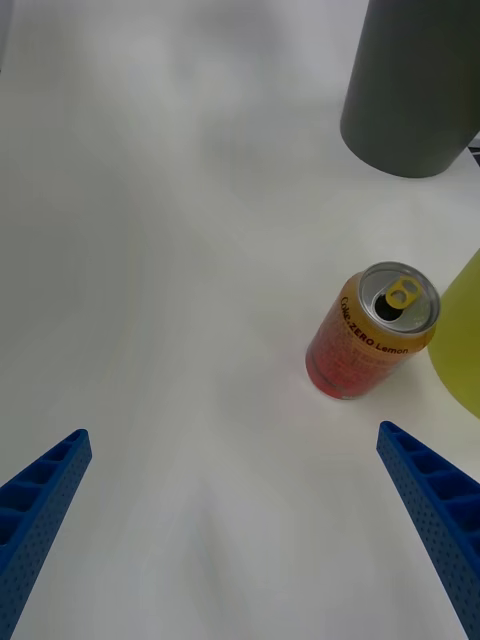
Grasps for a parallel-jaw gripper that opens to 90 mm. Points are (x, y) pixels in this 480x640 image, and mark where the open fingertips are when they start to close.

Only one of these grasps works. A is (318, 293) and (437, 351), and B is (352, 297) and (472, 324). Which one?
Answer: A

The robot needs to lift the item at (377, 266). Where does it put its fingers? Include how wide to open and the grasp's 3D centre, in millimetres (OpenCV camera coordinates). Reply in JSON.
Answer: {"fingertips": [[327, 283], [431, 364]], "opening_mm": 87, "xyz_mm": [97, -1, 269]}

